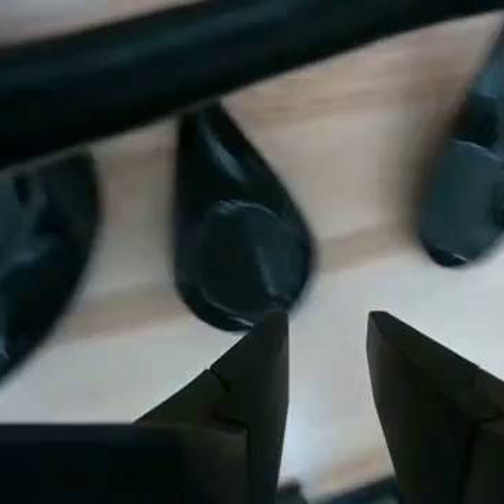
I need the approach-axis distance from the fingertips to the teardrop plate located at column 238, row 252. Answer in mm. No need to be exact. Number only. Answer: 55
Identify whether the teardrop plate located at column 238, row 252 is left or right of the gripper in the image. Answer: left
